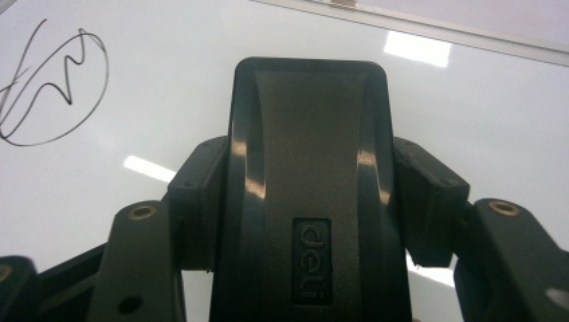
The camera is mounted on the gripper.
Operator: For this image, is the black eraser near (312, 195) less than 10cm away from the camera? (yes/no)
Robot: Yes.
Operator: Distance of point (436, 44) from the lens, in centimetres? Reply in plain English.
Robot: Close to 20.2cm.
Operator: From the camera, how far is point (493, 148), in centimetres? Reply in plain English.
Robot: The camera is 16.8cm from point (493, 148).
